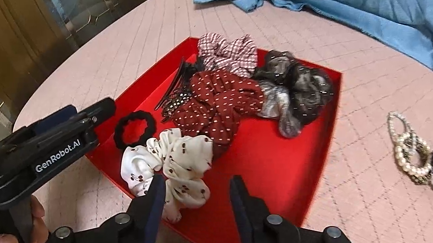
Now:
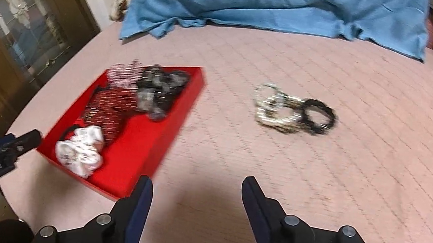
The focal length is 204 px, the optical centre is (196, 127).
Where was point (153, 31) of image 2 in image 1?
[238, 2]
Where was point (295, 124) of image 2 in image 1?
[426, 176]
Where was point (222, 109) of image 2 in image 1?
[361, 137]
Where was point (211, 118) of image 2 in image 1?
[351, 147]
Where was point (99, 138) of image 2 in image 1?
[207, 157]
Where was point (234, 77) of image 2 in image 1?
[363, 94]
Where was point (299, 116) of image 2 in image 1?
[429, 168]
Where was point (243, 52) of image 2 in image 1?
[361, 61]
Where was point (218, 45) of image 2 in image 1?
[330, 42]
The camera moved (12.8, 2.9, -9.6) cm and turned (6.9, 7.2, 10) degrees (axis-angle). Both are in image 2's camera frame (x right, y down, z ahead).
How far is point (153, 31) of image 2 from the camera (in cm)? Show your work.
In image 1: (238, 2)
Lens distortion: too large to triangulate
Estimated depth ≈ 55.8 cm
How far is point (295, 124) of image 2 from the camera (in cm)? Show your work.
In image 1: (426, 176)
Lens distortion: too large to triangulate
Estimated depth ≈ 23.3 cm
